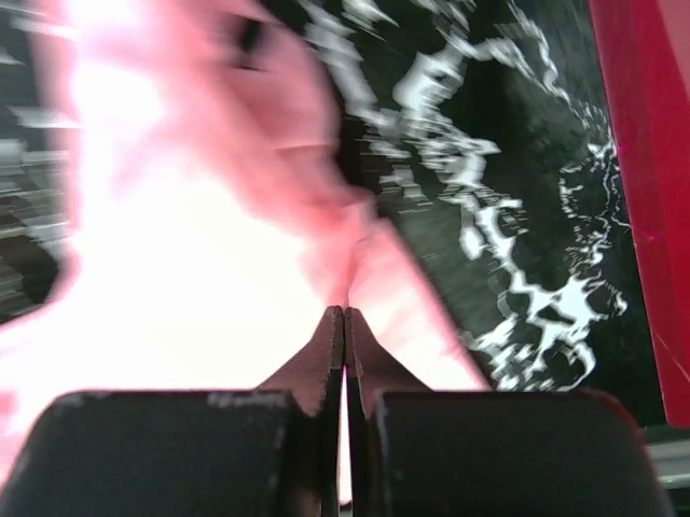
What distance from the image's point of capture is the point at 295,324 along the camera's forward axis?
0.683 feet

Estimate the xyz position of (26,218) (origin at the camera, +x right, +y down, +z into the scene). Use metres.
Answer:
(-0.180, -0.025, 0.232)

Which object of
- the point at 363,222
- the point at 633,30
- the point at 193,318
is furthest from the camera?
the point at 193,318

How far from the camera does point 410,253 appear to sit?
0.634 feet

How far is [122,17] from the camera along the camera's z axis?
0.16m

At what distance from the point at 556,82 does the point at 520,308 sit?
99 millimetres

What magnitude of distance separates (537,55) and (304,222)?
0.347ft

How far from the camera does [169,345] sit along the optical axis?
8.86 inches

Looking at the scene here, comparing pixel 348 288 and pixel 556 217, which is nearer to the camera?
pixel 556 217

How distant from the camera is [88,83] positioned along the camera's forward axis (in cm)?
17.6

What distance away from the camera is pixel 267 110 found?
6.57 inches

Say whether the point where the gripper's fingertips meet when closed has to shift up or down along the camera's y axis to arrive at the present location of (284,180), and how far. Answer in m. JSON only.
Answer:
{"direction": "up", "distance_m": 0.054}

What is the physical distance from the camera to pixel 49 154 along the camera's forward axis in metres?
0.21

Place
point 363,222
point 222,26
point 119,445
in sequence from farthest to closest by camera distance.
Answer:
point 363,222 → point 222,26 → point 119,445

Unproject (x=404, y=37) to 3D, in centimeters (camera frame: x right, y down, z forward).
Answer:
(1.9, -7.9, 14.7)

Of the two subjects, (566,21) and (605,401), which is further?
(566,21)

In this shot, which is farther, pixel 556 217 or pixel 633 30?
pixel 556 217

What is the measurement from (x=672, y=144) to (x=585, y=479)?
16.3 centimetres

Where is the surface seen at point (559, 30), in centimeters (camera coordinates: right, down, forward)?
(6.9, -7.6, 13.7)

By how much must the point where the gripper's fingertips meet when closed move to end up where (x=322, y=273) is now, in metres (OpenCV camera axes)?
(-0.010, -0.015, 0.043)

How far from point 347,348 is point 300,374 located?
2.1 cm

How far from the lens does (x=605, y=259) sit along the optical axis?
175 mm

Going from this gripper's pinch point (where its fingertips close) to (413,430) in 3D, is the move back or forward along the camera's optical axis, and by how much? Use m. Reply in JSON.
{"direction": "back", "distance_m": 0.117}

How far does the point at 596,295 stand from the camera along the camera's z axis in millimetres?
185

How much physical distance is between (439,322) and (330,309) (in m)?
0.08

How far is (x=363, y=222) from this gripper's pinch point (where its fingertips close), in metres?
0.05

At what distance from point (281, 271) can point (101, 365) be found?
0.13m
